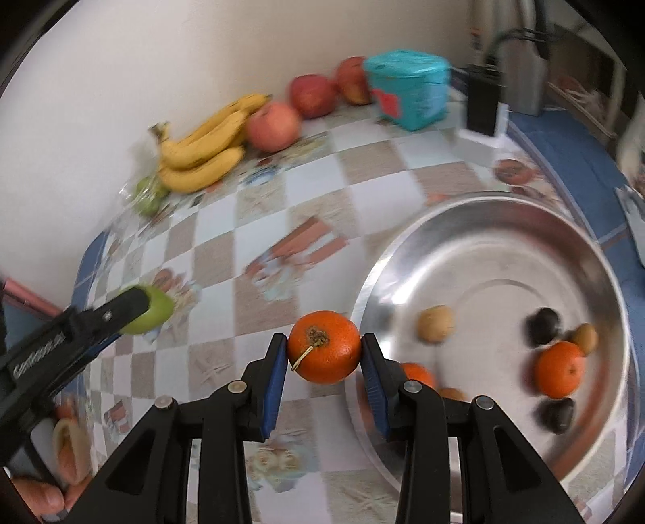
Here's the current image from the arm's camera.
**Question:** need width of the round orange seen at (332, 335)
Tell me briefly.
**Answer:** 0.03 meters

**Question:** Which is further off, the round orange seen at (332, 335) or the green fruit seen at (162, 306)? Answer in a sentence.
**Answer:** The green fruit is more distant.

